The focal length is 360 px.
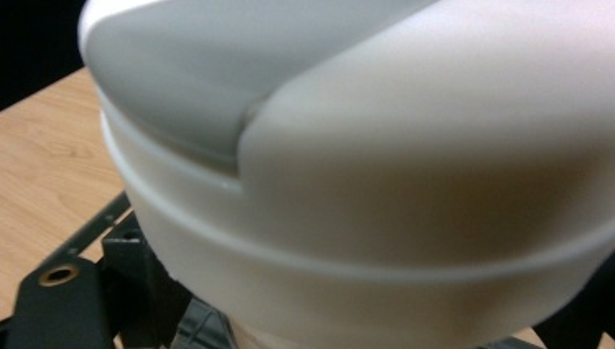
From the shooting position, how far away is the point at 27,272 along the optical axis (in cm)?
25.6

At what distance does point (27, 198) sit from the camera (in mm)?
308

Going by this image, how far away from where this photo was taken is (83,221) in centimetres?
28.9

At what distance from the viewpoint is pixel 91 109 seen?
1.348 ft

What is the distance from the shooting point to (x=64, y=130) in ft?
1.251

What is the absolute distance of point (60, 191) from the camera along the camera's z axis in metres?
0.314

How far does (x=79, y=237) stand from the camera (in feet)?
0.482

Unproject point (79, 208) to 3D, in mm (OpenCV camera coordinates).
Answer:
(-192, 29, 299)

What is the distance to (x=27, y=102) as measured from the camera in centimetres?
42.3

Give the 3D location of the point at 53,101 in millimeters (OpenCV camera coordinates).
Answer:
(-305, -88, 424)

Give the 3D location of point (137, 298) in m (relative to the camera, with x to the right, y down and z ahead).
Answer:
(-0.034, 0.025, 0.072)

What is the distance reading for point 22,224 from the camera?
287 mm
